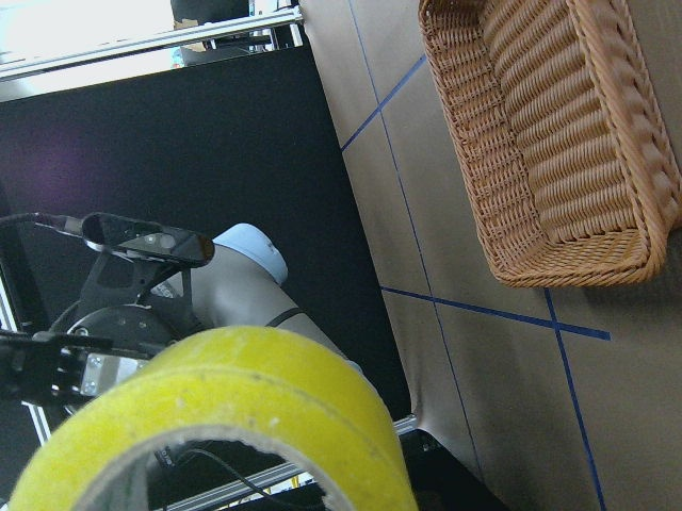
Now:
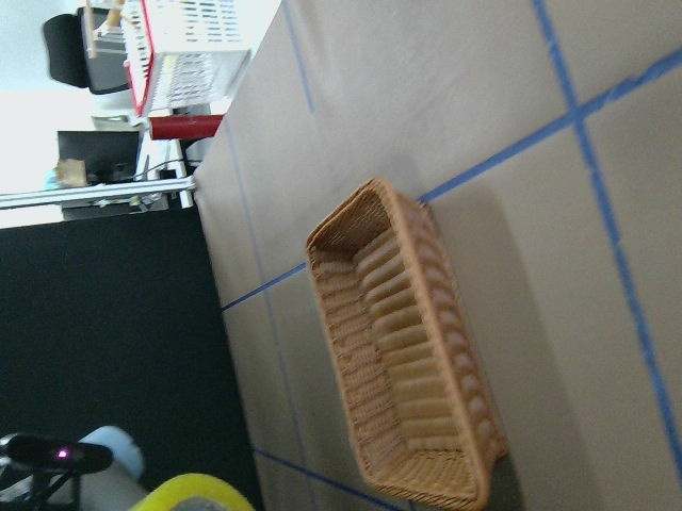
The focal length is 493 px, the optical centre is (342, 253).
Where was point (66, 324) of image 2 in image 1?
[195, 170]
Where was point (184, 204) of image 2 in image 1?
[296, 43]
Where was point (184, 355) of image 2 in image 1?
[308, 198]
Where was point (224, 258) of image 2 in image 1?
[338, 91]
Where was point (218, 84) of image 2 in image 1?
out of view
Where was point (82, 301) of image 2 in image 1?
[207, 148]
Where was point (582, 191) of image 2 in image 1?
out of view
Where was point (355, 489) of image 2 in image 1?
[486, 307]
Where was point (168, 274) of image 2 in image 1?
[285, 116]
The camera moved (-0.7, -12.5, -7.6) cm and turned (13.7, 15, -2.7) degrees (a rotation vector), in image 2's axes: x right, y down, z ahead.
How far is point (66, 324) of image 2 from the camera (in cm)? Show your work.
In image 1: (195, 170)
Lens distortion: small
With the camera's turn undone = (195, 170) rotated by (-13.7, -15, 2.7) degrees = (44, 276)
Parallax in y = 276 − 324 = -48 px
Pixels from centre = 276 − 253 = 23 px
Depth = (focal length × move down − pixels from centre × move ahead) ÷ parallax = (493 × (-12.5) − 23 × (-7.6)) ÷ (-48) = (-6162.5 − (-174.8)) ÷ (-48) = -5987.7 ÷ (-48) = 124.7 cm
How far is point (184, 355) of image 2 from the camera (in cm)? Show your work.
In image 1: (308, 198)
Lens distortion: small
With the camera's turn undone = (308, 198) rotated by (-13.7, -15, 2.7) degrees = (172, 313)
Parallax in y = 313 − 355 = -42 px
Pixels from centre = 313 − 253 = 60 px
Depth = (focal length × move down − pixels from centre × move ahead) ÷ parallax = (493 × (-12.5) − 60 × (-7.6)) ÷ (-42) = (-6162.5 − (-456)) ÷ (-42) = -5706.5 ÷ (-42) = 135.9 cm
